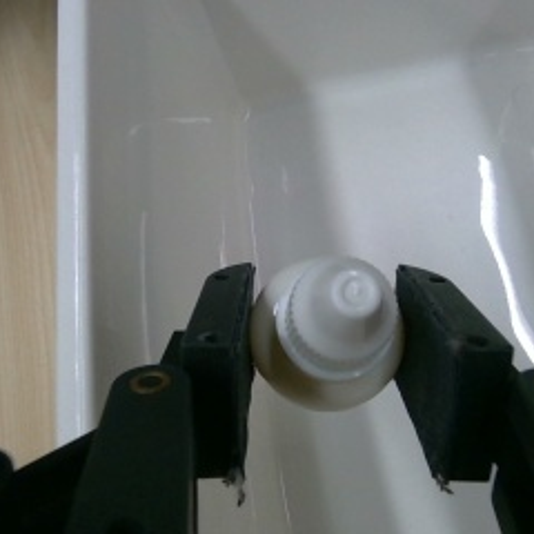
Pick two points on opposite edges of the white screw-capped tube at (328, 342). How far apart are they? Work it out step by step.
Physical size ~ 2.9 cm
Opposite edges: (328, 256), (328, 410)
Apparent size = 410 - 256 = 154 px
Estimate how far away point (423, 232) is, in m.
0.21
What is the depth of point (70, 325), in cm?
9.2
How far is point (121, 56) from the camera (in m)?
0.12
